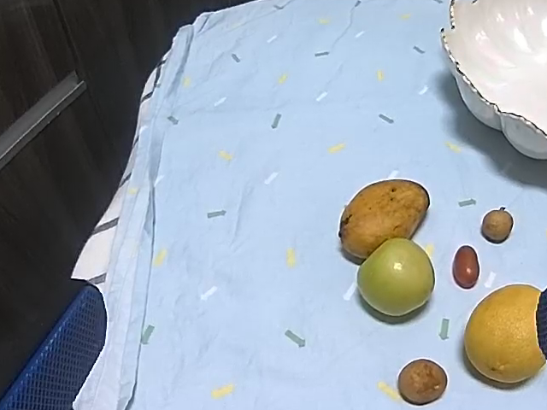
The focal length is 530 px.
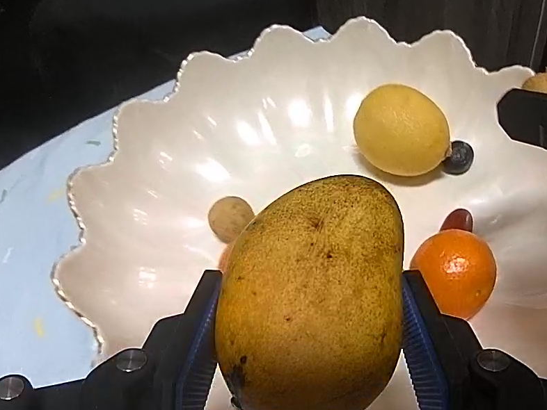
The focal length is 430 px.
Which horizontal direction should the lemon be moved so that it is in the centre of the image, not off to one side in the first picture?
left
